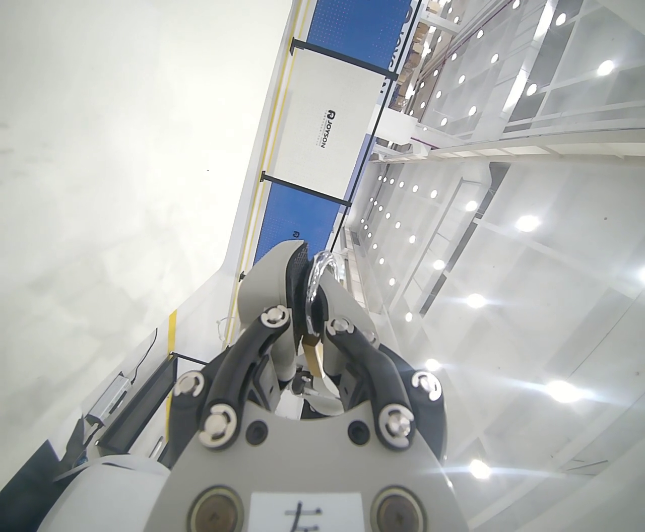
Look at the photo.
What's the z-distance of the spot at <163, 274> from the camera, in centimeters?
35.1cm
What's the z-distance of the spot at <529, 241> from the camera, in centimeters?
553.9cm
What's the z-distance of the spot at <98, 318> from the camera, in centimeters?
24.8cm
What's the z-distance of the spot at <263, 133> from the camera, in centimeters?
273.6cm
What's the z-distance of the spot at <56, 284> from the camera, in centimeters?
18.4cm
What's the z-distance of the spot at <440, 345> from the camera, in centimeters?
717.8cm
